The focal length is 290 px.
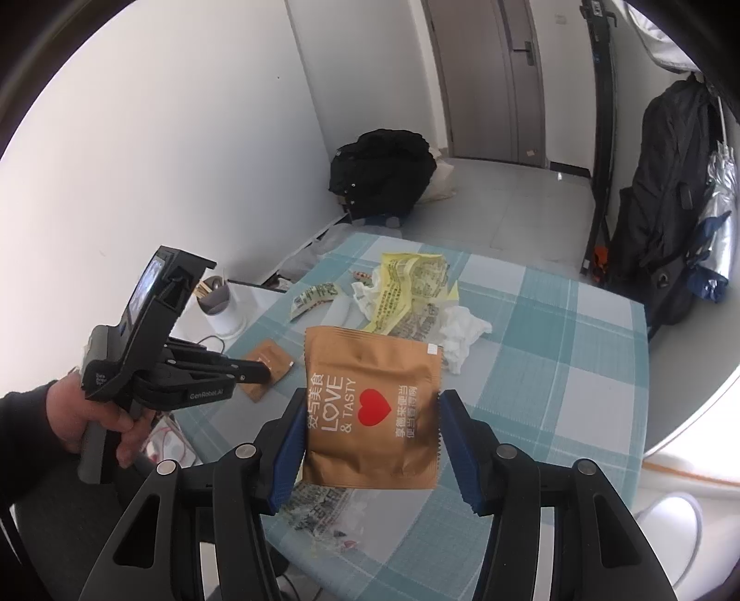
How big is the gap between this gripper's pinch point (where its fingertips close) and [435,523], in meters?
0.116

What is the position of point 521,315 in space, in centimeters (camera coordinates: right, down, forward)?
(15.0, -0.5, 27.0)

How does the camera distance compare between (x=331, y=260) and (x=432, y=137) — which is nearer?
(x=331, y=260)

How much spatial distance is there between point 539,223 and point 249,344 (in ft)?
4.489

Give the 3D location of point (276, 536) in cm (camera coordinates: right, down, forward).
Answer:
(-7.8, 16.7, 16.4)

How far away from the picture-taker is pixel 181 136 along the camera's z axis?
60.4 centimetres

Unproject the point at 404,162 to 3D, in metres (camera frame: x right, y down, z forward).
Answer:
(0.111, -0.639, 1.023)

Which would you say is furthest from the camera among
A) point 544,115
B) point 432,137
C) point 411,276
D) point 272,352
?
point 432,137

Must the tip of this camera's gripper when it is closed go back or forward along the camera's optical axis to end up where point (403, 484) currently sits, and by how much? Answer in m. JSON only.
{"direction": "back", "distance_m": 0.031}

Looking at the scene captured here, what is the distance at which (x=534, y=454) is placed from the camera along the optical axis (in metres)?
0.176

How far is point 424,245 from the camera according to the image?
38.9 centimetres

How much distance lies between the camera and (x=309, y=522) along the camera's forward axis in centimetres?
17.0

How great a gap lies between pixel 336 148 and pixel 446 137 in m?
1.374

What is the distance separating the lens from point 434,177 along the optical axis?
50.85 inches

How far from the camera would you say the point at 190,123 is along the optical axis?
1.982ft

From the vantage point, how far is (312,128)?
1020mm

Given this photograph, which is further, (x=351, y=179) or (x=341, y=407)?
(x=351, y=179)

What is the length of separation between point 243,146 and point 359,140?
1.701ft

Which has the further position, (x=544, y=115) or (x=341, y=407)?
(x=544, y=115)

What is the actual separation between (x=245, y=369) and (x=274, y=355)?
59 millimetres

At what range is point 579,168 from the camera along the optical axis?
156.6 cm

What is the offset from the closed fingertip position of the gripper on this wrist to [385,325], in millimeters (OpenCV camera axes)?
(7, -33, 142)

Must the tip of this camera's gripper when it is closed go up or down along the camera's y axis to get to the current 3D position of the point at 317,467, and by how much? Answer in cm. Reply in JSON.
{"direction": "down", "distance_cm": 1.9}

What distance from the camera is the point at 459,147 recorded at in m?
2.069

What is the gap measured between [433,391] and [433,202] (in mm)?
1560

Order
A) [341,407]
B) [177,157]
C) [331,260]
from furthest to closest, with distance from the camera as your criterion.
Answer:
[177,157] → [331,260] → [341,407]

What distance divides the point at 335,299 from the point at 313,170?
1041mm
